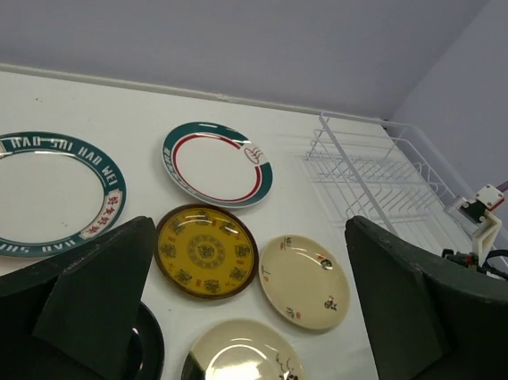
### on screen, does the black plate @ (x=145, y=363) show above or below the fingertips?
below

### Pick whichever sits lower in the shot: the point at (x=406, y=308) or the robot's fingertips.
the point at (x=406, y=308)

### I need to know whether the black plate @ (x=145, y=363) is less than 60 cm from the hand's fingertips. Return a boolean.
true

